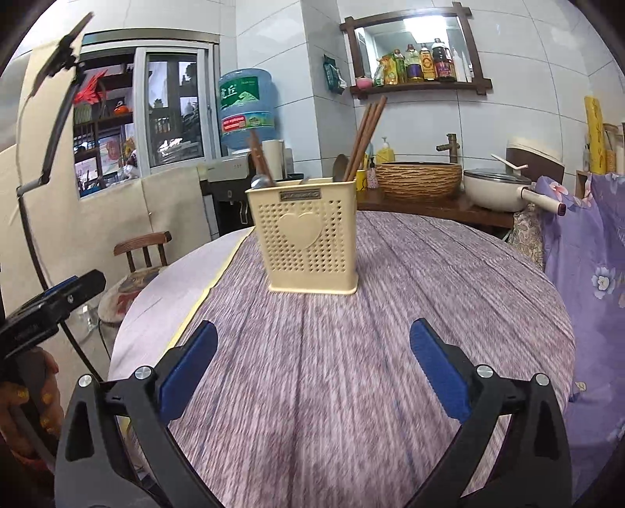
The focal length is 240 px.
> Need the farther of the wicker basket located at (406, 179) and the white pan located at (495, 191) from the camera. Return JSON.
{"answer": "wicker basket"}
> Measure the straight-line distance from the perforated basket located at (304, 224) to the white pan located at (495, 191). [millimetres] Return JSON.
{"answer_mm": 682}
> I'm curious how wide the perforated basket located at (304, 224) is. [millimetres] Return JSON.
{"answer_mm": 131}
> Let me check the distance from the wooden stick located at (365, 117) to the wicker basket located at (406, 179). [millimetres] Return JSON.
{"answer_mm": 590}
